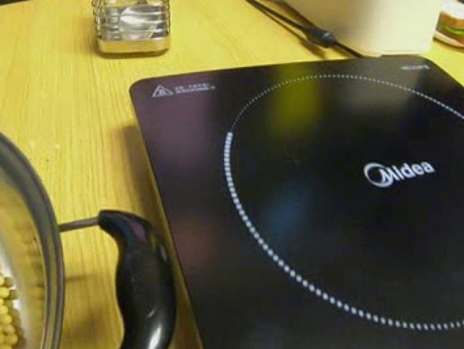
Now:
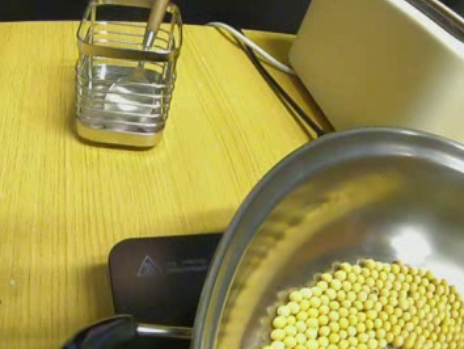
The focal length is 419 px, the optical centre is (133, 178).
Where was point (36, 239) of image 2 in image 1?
[75, 119]
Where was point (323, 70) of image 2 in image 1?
out of view
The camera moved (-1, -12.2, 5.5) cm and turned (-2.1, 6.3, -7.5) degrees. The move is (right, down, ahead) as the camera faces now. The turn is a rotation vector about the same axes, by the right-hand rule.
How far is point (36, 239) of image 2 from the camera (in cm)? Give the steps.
Same point in image 1: (75, 119)
Lens distortion: too large to triangulate
Depth by eye ≈ 27.5 cm
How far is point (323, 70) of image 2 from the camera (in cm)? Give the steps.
Same point in image 1: out of view, so can't triangulate
Depth by eye ≈ 38.3 cm
